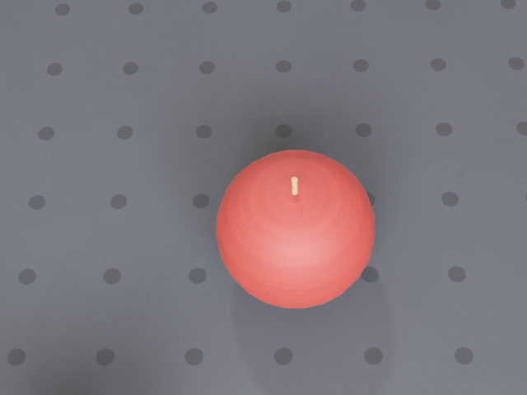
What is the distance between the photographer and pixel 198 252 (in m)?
0.496

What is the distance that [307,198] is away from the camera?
1.430 feet

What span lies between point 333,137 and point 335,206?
0.309 feet

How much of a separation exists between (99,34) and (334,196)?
0.189 metres

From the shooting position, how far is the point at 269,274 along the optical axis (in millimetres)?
438

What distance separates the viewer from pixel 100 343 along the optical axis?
475mm

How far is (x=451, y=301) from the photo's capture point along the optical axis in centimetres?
48.0

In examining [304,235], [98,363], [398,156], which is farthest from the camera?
[398,156]

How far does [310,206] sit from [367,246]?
3.3 centimetres

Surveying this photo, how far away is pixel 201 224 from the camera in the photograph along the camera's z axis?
504 millimetres

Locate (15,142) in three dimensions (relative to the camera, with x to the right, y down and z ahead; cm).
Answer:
(-12.3, -2.7, 53.0)

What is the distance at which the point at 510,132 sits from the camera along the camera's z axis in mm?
523

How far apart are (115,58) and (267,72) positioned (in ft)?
0.260

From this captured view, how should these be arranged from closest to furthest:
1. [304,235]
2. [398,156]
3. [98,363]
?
[304,235] < [98,363] < [398,156]

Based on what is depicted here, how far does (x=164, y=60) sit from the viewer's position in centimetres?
55.2

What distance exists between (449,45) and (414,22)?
2.3 cm

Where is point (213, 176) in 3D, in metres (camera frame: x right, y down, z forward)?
(-0.024, -0.010, 0.516)

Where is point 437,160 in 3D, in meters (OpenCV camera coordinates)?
(0.084, -0.018, 0.517)

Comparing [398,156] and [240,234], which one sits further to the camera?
[398,156]

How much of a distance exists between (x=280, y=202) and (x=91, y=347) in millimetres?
112

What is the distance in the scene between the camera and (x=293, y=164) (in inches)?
17.58

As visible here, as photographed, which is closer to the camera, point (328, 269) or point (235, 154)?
point (328, 269)

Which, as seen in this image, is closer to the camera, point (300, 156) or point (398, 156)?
point (300, 156)
